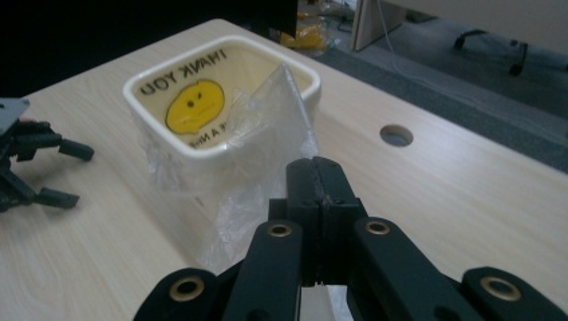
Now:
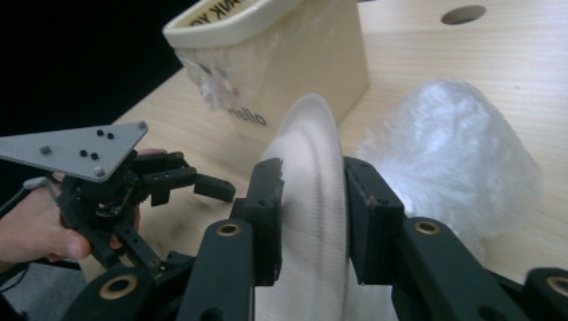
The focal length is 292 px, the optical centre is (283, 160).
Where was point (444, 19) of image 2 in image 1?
[382, 130]
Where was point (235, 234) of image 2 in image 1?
on the gripper
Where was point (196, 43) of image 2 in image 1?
[154, 134]
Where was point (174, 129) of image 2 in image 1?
[109, 140]
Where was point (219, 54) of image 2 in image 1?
[174, 157]
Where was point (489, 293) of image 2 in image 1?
on the gripper
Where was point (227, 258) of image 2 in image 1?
on the gripper
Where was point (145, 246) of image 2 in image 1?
moved
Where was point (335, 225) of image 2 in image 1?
out of view
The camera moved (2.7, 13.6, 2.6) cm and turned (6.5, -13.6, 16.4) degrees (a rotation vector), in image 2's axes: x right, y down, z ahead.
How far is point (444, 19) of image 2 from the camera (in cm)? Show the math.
Same point in image 1: (382, 130)
Lens distortion: small
With the camera's turn undone = (382, 130) rotated by (-6.5, 13.6, -16.4) degrees = (455, 121)
Shift in y = 121 - 19 = 102 px
Pixels from centre = 121 - 160 = -39 px
Depth = (focal length × move down - pixels from centre × move ahead) / shift = (292 × 13.6 - (-39) × 2.6) / 102 = (3971.2 - (-101.4)) / 102 = 4072.6 / 102 = 39.9 cm
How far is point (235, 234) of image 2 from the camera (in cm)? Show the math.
Same point in image 1: it moves with the camera, so can't triangulate
Depth ≈ 6.7 cm
